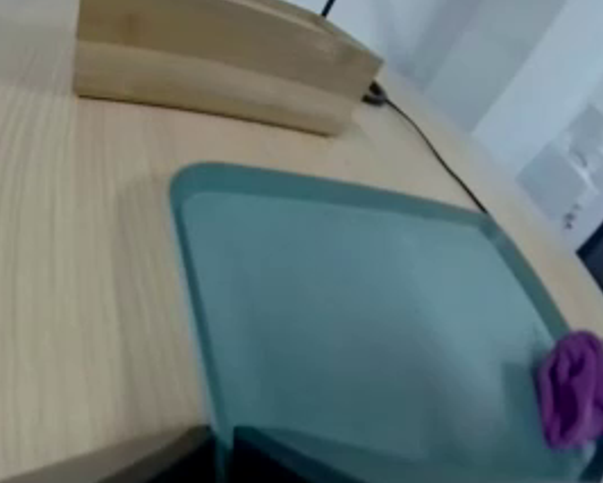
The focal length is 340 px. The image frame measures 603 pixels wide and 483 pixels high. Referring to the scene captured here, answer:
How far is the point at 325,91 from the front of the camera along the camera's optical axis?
273 mm

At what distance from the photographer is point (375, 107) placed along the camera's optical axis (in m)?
0.48

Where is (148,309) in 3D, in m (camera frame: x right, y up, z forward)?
(-0.057, -0.026, 0.119)

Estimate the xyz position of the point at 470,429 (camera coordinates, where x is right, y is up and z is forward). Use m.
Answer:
(0.100, -0.101, 0.179)

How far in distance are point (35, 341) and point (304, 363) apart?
11.2 centimetres

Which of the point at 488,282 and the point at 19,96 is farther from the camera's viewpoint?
the point at 488,282

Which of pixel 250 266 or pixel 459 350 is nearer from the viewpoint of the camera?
pixel 250 266

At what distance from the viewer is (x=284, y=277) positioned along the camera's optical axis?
0.572 ft

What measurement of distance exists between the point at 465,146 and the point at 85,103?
24.64 inches

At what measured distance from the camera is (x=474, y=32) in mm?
997

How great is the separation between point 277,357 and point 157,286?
60 mm

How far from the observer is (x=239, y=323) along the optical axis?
0.454 ft

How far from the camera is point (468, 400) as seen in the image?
0.19 metres

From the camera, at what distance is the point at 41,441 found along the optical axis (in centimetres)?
7.0

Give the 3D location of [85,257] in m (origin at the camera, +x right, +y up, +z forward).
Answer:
(-0.085, -0.006, 0.117)

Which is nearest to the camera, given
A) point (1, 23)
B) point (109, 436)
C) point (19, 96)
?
point (109, 436)

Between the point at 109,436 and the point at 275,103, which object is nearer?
the point at 109,436

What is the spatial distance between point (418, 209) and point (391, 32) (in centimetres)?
89.0

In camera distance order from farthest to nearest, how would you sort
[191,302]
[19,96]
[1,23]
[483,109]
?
[483,109], [1,23], [19,96], [191,302]

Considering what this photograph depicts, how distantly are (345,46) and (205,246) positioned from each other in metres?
0.19

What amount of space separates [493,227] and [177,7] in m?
0.34

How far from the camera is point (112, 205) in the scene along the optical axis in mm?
142

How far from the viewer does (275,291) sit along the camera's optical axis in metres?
0.16
